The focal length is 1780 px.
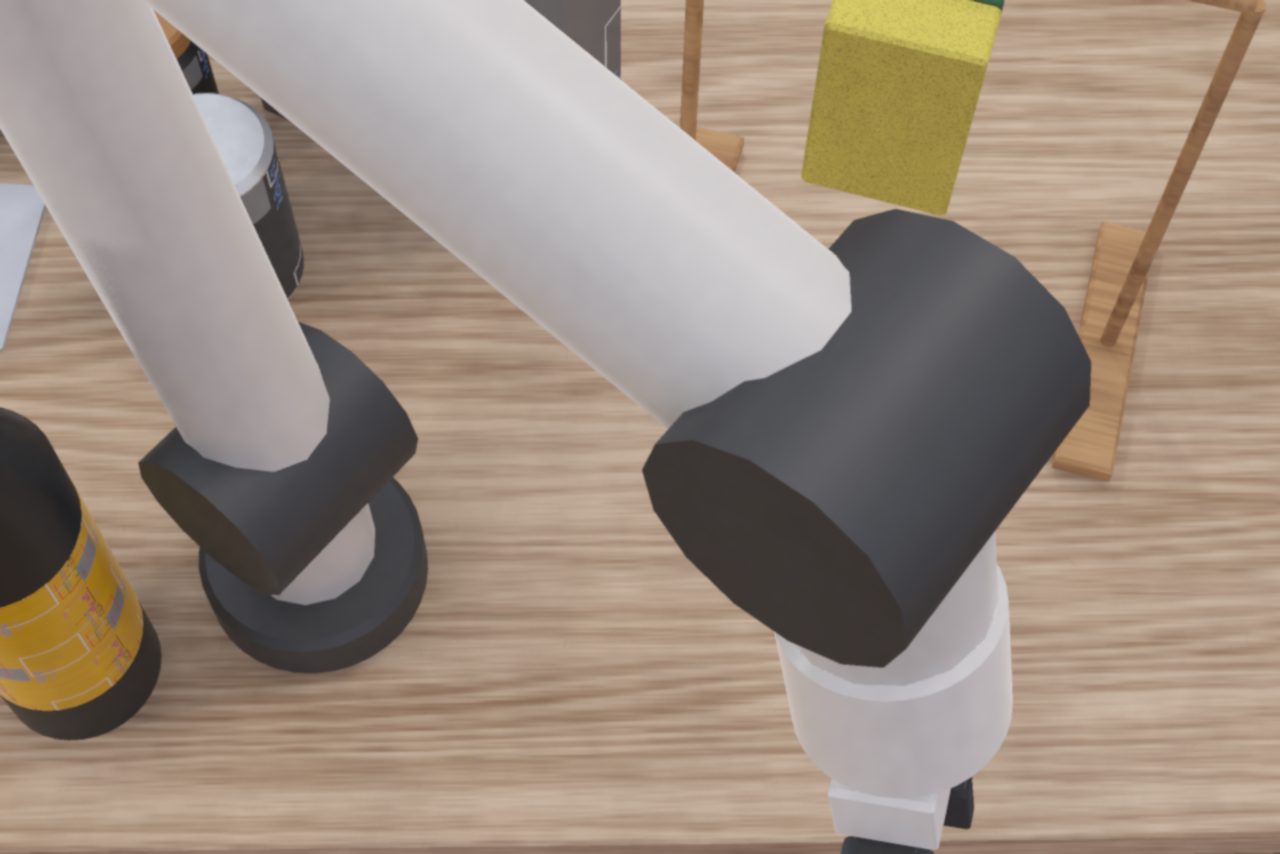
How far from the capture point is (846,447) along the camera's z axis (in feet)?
1.396

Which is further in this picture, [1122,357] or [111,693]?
[1122,357]

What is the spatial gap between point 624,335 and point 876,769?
0.548 ft

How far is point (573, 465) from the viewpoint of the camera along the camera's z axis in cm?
92.7

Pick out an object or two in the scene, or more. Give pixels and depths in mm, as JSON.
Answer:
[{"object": "sponge", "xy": [898, 97], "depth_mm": 783}]

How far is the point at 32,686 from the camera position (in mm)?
789

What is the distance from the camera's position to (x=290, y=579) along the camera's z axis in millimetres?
772

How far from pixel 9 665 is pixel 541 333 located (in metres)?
0.334

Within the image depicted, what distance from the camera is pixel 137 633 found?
0.826 meters

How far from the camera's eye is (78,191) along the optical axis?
610 mm

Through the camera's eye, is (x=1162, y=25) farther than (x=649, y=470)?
Yes

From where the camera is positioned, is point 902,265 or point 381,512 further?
point 381,512

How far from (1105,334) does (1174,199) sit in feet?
0.396

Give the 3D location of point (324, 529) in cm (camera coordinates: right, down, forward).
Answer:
(-13.6, 4.4, 76.7)

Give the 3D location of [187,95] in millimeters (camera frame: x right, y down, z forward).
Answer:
(-158, -116, 622)

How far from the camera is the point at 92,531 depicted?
75.7 centimetres

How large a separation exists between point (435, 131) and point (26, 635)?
399 millimetres

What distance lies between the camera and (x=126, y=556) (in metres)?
0.898
